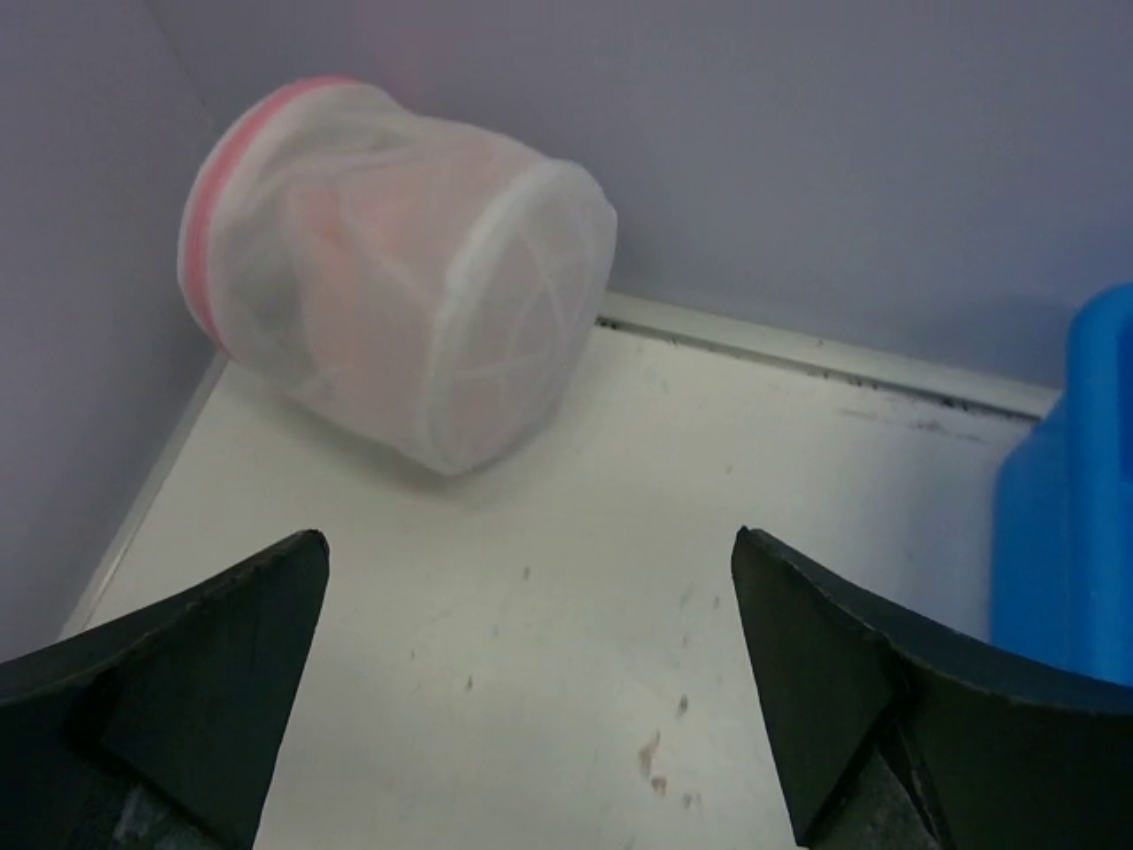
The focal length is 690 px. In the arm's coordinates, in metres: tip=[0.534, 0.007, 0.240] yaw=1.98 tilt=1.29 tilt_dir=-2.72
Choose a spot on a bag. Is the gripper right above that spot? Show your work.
Bag: at (402, 266)
Going straight down, the gripper lands at: (567, 671)
Error right in the image ~ -0.063 m
Error up in the image ~ 0.139 m
Image right, in the arm's axes = (cos(yaw), sin(yaw)) = (cos(1.98), sin(1.98)) = (-0.398, 0.917)
Image up, in the arm's axes = (-sin(yaw), cos(yaw)) = (-0.917, -0.398)
Move = error right * image right + error up * image up = -0.063 * (-0.398, 0.917) + 0.139 * (-0.917, -0.398) = (-0.102, -0.113) m
Goal = tip + move = (0.534, 0.007) + (-0.102, -0.113) = (0.432, -0.106) m
Distance to move = sqrt((-0.102)**2 + (-0.113)**2) = 0.152 m
Lined up (within 0.02 m)? 0.152 >= 0.02, so no
